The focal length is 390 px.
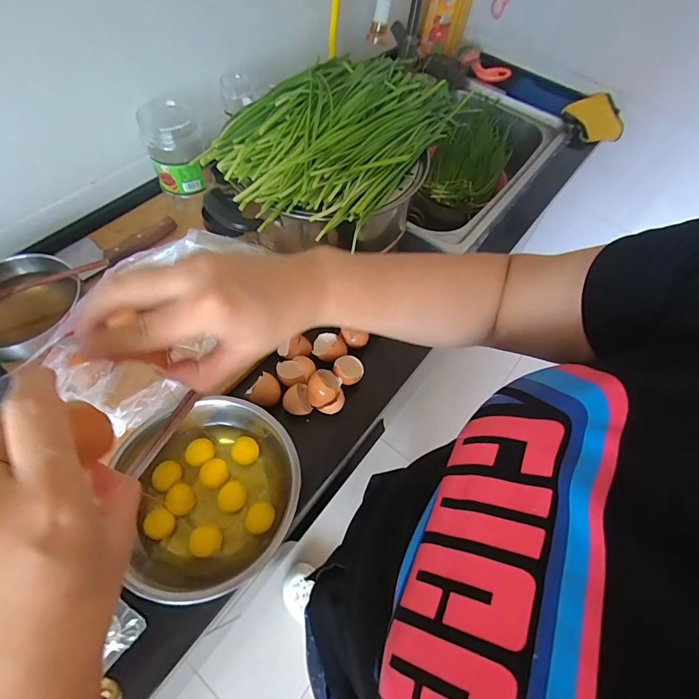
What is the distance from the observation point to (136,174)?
0.671m

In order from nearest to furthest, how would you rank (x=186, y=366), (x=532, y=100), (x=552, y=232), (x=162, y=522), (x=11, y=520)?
1. (x=11, y=520)
2. (x=186, y=366)
3. (x=162, y=522)
4. (x=532, y=100)
5. (x=552, y=232)

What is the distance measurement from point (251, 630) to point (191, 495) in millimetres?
796

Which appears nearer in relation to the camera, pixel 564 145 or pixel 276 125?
pixel 276 125

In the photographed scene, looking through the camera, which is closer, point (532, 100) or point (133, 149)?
point (133, 149)

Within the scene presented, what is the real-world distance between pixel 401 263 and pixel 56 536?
0.258 m

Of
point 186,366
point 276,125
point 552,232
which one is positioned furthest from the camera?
point 552,232

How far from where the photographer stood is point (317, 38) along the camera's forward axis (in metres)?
0.929

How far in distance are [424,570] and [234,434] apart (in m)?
0.354

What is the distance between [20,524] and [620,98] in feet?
4.494

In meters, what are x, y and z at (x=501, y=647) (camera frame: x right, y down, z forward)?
(0.064, 0.124, 0.161)

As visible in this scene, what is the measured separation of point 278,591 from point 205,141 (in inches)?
43.32

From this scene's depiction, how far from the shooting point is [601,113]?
0.960 m

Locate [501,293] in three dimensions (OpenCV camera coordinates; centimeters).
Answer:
(12.0, -4.4, 30.6)

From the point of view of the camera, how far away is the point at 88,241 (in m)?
0.639

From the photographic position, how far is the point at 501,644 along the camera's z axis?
0.161 meters

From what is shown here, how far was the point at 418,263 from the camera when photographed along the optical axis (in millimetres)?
311

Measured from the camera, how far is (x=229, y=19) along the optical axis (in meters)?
0.928

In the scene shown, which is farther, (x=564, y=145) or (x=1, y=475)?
(x=564, y=145)

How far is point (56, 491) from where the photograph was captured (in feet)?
0.472

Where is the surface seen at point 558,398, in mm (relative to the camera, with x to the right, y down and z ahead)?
(117, 27, 216)

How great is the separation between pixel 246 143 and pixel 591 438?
483mm

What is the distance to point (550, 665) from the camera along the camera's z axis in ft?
0.486
